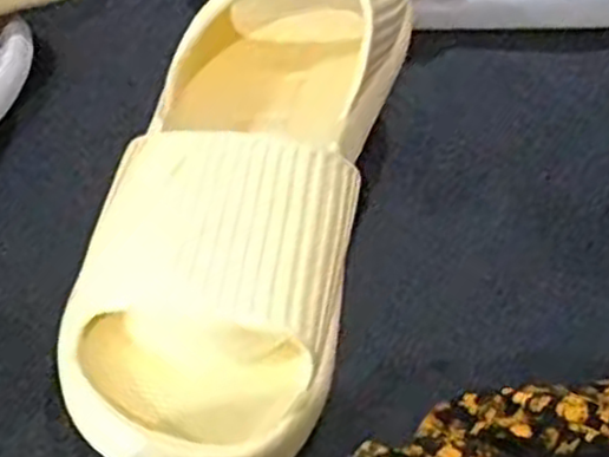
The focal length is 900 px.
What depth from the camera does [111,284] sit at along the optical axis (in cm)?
33.4

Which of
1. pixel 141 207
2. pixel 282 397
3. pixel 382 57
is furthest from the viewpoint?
pixel 382 57

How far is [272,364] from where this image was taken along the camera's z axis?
0.315m

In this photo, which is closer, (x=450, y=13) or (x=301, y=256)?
(x=301, y=256)

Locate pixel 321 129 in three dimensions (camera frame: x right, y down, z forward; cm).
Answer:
(0.7, -4.2, 37.7)

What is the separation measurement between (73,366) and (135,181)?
0.254 feet

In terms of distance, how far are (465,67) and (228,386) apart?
27.1cm

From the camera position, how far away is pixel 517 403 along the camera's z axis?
11.34 inches

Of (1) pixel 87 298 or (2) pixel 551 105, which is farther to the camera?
(2) pixel 551 105

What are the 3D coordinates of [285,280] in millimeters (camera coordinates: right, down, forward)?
(-7, 19, 321)

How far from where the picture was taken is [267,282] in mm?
320

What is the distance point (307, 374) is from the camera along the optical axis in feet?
1.032

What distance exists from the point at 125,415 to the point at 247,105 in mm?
157

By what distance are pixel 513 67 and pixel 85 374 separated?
0.310m

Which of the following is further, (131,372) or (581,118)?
(581,118)

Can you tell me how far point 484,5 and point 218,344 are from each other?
12.57 inches

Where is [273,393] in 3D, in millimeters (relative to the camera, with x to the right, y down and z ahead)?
(-11, 58, 314)

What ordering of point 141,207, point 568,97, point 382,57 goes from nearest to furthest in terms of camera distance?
point 141,207 → point 382,57 → point 568,97

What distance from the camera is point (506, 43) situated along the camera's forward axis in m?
0.530

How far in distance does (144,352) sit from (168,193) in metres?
0.062

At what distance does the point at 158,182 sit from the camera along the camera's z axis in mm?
349

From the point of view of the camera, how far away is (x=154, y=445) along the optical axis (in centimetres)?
30.4

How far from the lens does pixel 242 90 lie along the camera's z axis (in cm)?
41.4
